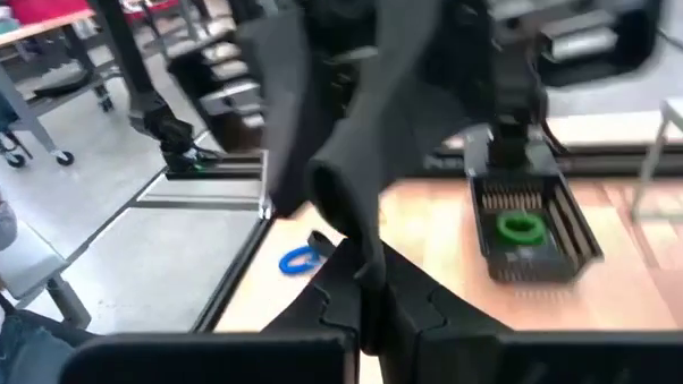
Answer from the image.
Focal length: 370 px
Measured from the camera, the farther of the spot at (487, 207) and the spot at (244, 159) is the spot at (244, 159).
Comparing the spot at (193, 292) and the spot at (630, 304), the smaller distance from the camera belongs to the spot at (630, 304).
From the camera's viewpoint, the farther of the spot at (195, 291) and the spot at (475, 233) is the spot at (195, 291).
